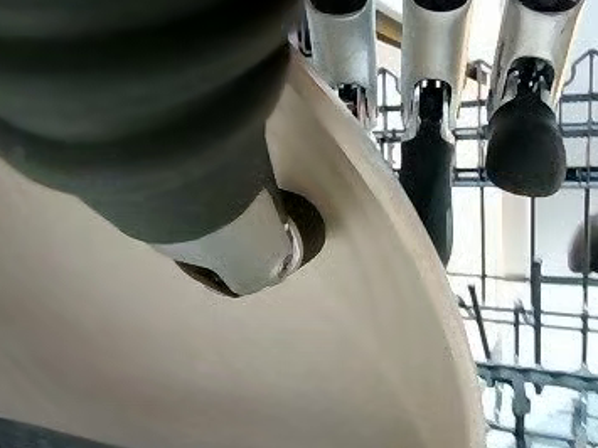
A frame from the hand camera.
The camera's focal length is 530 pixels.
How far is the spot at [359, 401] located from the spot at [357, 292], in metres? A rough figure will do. Approx. 0.04 metres
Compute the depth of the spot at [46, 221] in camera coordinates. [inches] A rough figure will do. Approx. 6 inches
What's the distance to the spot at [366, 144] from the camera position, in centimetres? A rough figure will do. Approx. 10 centimetres
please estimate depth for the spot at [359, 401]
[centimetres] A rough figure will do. Approx. 15 centimetres
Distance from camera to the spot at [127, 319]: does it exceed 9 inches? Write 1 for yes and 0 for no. 0
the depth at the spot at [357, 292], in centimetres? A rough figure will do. Approx. 13 centimetres
